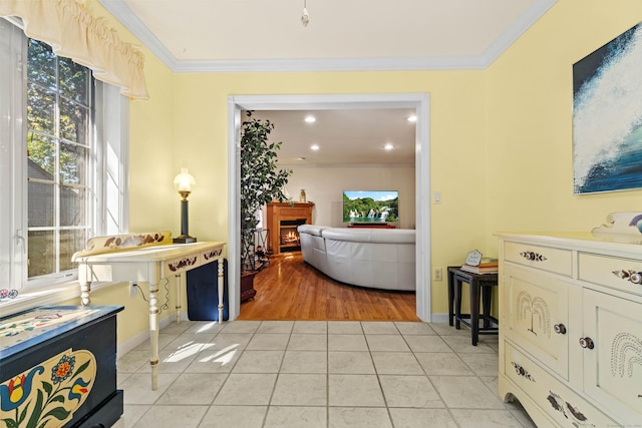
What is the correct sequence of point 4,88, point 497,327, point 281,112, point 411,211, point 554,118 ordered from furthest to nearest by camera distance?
1. point 411,211
2. point 281,112
3. point 497,327
4. point 554,118
5. point 4,88

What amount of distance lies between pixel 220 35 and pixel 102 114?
109cm

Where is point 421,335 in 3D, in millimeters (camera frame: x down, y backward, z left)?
(1033, -2354, -858)

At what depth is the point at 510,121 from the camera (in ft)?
7.45

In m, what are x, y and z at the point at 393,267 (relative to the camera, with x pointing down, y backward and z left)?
(0.70, -3.62, -0.95)

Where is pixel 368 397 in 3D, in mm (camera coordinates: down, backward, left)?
(1026, -1546, -266)

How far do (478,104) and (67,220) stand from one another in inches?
133

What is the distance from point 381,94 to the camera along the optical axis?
264 cm

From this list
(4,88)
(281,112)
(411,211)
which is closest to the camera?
(4,88)

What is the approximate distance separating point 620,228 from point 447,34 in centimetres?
192

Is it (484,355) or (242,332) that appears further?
(242,332)

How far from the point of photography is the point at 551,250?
117 cm

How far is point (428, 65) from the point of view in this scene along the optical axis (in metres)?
2.63

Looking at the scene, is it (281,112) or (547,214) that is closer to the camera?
(547,214)

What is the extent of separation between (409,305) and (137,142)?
10.2 feet

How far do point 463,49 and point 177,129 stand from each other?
9.08ft

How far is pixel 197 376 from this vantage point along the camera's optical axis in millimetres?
1747

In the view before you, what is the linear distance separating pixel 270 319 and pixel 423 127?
237cm

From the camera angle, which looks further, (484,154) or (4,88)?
(484,154)

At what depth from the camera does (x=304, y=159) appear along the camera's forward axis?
6855mm

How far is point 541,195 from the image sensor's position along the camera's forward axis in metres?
1.92

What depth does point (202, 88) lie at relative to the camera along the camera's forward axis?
2.69 metres

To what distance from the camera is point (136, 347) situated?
212 centimetres
